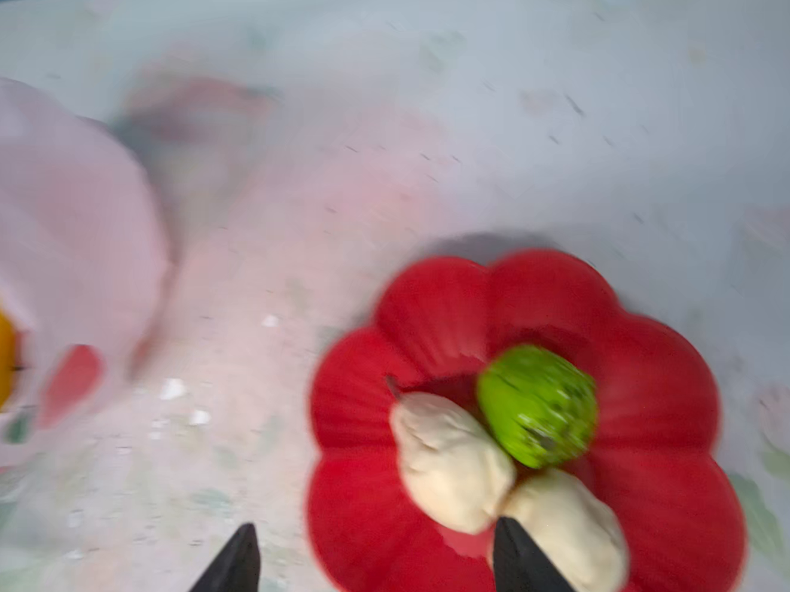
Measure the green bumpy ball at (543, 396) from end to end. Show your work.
Real size ≈ 6.4 cm
Endpoints: (506, 452), (567, 360)
Size in pixels = sqrt((567 - 506)^2 + (452 - 360)^2) = 110 px
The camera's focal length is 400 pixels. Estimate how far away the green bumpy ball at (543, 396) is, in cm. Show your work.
Depth = focal length * real size / size in pixels = 400 * 6.4 / 110 = 23.3 cm
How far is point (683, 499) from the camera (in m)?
0.238
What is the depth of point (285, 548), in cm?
30.3
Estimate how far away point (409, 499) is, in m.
0.292
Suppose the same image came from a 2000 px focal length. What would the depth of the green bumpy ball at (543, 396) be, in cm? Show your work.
Depth = focal length * real size / size in pixels = 2000 * 6.4 / 110 = 116.4 cm
